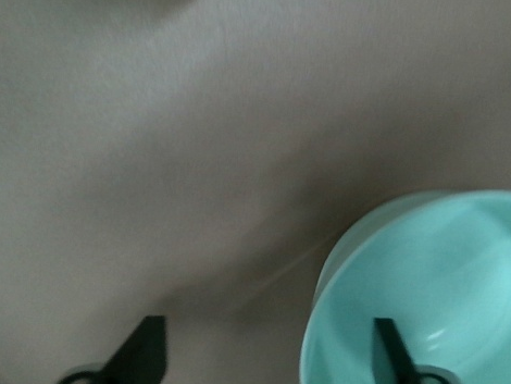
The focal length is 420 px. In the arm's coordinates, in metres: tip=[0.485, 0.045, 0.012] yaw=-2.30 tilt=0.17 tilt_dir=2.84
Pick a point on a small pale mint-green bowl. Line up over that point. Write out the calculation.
Small pale mint-green bowl: at (502, 292)
Spot straight below the gripper: (269, 302)
Gap right in the picture: about 0.108 m
Gap up in the picture: about -0.002 m
Picture right, in the arm's axes = (cos(yaw), sin(yaw)) = (cos(-2.30), sin(-2.30)) = (-0.666, -0.746)
Picture up, in the arm's axes = (-sin(yaw), cos(yaw)) = (0.746, -0.666)
Move = gap right * picture right + gap up * picture up = 0.108 * (-0.666, -0.746) + (-0.002) * (0.746, -0.666) = (-0.073, -0.079) m
New position = tip + move = (0.485, 0.045) + (-0.073, -0.079) = (0.412, -0.034) m
Length of the move = sqrt((-0.073)^2 + (-0.079)^2) = 0.108 m
Lined up to begin with (within 0.02 m)? 0.108 >= 0.02, so no
